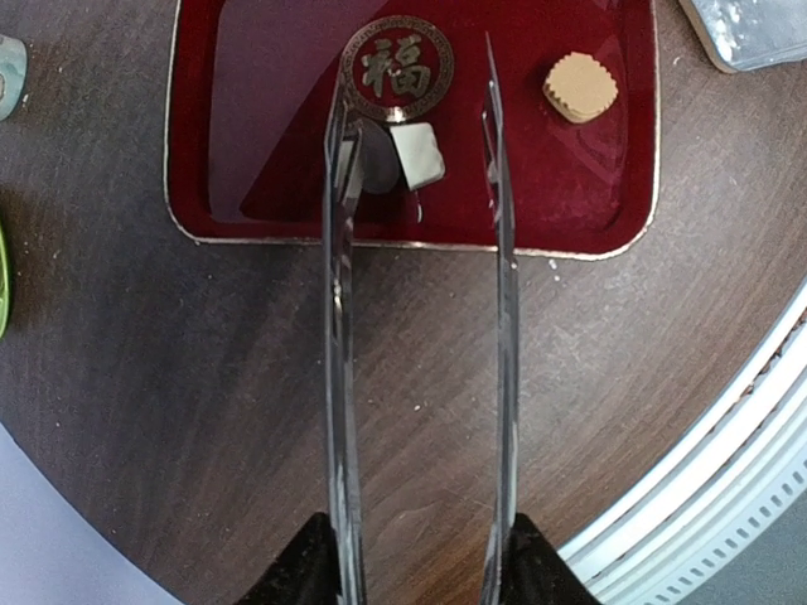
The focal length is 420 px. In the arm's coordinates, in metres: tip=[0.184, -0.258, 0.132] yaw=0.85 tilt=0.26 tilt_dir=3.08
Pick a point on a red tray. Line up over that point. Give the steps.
Red tray: at (256, 63)
Going straight down, the gripper lands at: (459, 367)
Offset right in the picture ≈ -0.105 m
Offset up in the picture ≈ 0.161 m
Picture right, in the arm's axes = (cos(yaw), sin(yaw)) = (cos(0.85), sin(0.85)) = (0.660, 0.751)
Picture up, in the arm's axes = (-sin(yaw), cos(yaw)) = (-0.751, 0.660)
Move = offset right × picture right + offset up × picture up = -0.105 × (0.660, 0.751) + 0.161 × (-0.751, 0.660) = (-0.190, 0.027) m
New position = tip + move = (0.184, -0.258) + (-0.190, 0.027) = (-0.006, -0.231) m
Distance to move = √((-0.190)² + 0.027²) = 0.192 m
Already lined up (within 0.02 m)? 0.192 ≥ 0.02, so no
